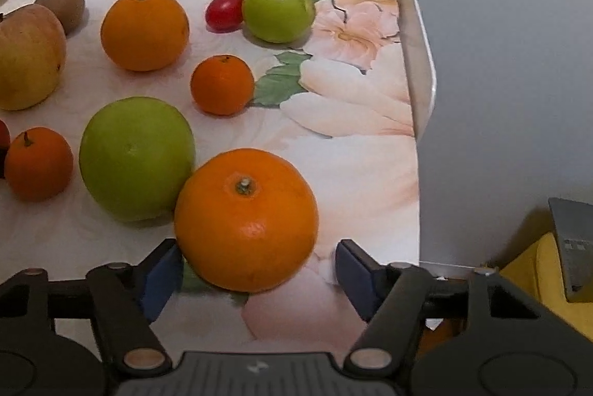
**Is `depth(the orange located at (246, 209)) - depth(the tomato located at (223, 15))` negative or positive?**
Negative.

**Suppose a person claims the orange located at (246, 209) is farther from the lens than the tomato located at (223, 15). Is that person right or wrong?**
Wrong.

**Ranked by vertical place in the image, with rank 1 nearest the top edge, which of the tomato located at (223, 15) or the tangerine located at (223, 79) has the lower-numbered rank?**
The tomato.

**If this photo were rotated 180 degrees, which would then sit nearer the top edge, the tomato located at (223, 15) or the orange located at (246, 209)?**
The orange.

